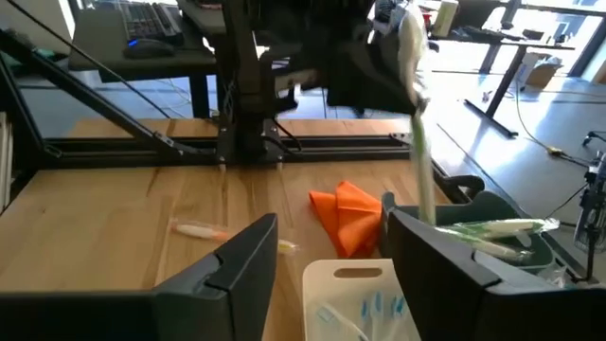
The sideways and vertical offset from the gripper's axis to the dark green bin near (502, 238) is 259 mm right and 183 mm down.
